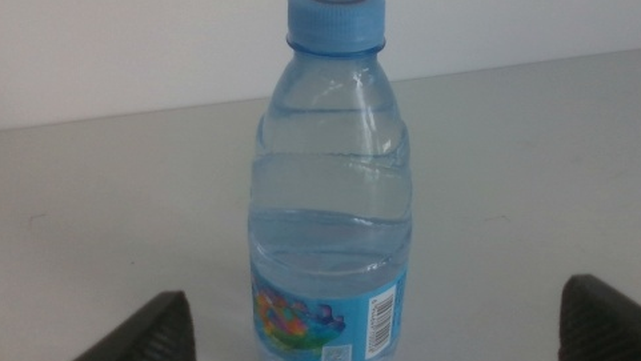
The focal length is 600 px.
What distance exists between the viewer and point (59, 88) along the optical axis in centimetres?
47.7

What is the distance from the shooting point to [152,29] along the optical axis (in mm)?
473

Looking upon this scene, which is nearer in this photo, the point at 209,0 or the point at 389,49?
the point at 209,0

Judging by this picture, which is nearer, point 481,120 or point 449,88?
point 481,120

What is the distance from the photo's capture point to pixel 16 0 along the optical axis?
17.04 inches

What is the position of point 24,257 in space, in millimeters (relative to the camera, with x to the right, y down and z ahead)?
(-163, 43, 349)

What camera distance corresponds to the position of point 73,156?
446 millimetres

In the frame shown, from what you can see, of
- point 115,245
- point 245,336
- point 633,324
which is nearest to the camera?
point 633,324

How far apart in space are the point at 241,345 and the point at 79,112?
28.2 cm

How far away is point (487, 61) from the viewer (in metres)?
0.590

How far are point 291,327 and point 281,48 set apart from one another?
30.9 centimetres

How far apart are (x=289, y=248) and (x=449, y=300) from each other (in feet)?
0.381

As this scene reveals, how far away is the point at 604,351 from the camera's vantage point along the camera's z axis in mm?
96

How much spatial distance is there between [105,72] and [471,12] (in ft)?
1.054

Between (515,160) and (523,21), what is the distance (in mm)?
194

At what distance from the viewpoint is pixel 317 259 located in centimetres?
24.4

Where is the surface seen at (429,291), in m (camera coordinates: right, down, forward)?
(0.060, 0.061, 0.327)

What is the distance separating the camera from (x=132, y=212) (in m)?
0.389

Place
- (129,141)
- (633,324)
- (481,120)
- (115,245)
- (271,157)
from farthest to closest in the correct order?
(481,120) → (129,141) → (115,245) → (271,157) → (633,324)

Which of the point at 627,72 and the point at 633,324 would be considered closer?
the point at 633,324

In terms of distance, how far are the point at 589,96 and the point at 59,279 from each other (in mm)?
473

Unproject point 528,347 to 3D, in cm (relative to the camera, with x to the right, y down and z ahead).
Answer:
(10.3, 8.2, 29.3)

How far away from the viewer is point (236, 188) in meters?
0.413
